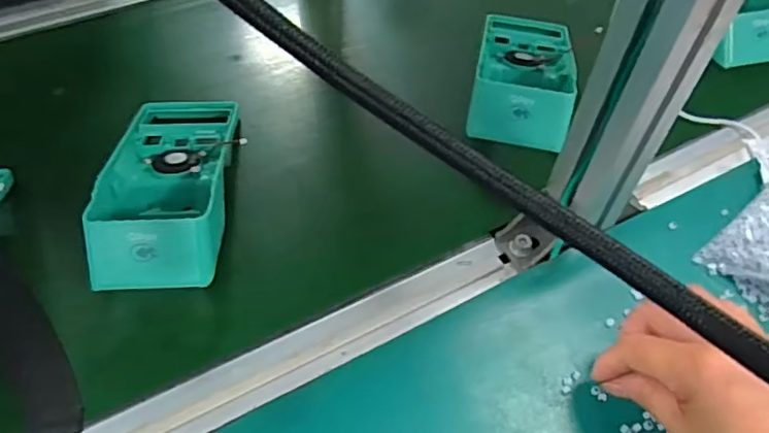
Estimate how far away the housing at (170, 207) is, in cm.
43.7
